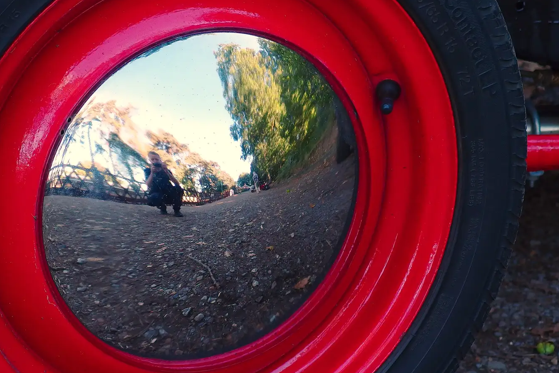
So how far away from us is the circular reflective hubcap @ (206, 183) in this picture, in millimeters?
481 mm
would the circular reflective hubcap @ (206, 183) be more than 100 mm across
yes
